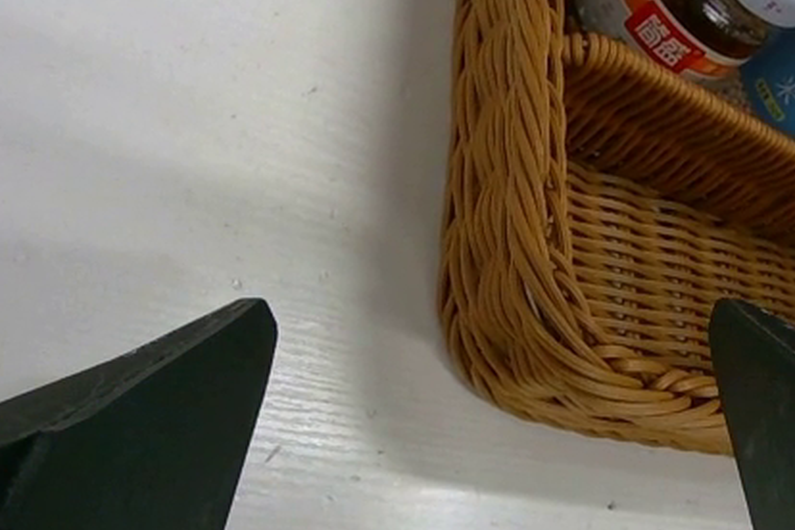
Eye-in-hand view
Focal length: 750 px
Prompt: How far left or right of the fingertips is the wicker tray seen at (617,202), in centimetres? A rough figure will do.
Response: 4 centimetres right or so.

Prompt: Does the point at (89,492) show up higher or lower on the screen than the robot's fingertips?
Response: The point at (89,492) is lower in the picture.

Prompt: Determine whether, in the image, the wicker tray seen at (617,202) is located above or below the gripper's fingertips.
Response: In the image, the wicker tray seen at (617,202) is above the gripper's fingertips.

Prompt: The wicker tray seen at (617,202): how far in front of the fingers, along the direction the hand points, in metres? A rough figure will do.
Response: Around 0.10 metres forward.

